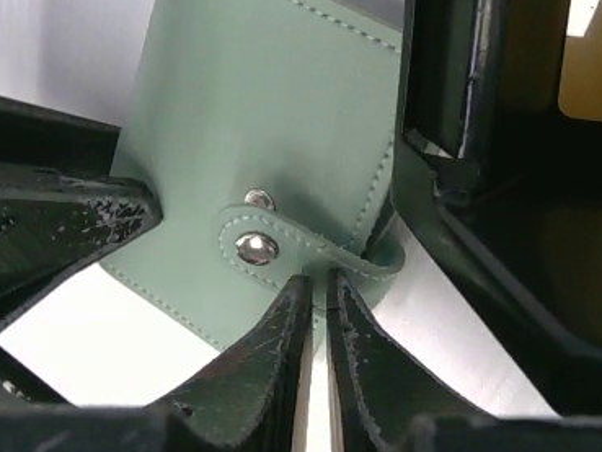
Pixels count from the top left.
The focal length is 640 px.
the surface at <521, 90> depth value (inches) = 4.0
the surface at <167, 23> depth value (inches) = 6.2
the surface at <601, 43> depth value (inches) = 4.2
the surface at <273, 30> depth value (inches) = 5.6
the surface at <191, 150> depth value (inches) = 6.5
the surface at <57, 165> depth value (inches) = 7.3
